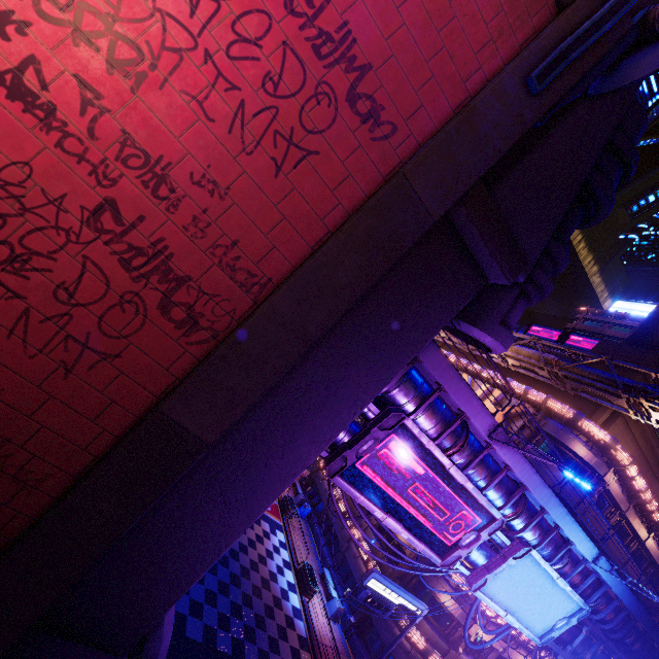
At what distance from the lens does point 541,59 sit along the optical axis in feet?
21.7

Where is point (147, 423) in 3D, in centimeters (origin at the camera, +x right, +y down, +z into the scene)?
(-321, 167, 582)

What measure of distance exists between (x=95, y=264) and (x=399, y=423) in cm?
833

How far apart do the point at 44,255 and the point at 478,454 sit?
13.4 metres

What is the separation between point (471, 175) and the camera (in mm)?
6703

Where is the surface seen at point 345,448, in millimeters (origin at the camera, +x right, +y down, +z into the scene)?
(482, 3595, 9961)

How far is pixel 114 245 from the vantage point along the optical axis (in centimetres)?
536

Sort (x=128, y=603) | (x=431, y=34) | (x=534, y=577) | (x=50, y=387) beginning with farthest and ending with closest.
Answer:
(x=534, y=577), (x=128, y=603), (x=431, y=34), (x=50, y=387)

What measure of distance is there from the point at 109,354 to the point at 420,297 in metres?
6.76

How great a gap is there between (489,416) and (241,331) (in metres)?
9.57

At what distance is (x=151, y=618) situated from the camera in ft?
26.2

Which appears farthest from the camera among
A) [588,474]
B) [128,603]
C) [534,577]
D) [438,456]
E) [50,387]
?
[588,474]

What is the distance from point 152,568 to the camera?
7.71 metres

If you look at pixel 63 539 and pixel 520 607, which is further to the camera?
pixel 520 607

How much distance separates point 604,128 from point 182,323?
12.2 m

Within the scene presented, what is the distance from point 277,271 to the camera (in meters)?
6.25

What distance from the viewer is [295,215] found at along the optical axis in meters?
6.12

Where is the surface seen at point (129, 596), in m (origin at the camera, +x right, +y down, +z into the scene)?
(-4.67, 6.23, 7.68)

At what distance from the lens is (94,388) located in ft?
18.8

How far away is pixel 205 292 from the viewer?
5941 mm

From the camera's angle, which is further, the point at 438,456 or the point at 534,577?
the point at 534,577

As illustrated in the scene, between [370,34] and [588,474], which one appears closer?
[370,34]

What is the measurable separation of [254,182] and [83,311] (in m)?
3.58
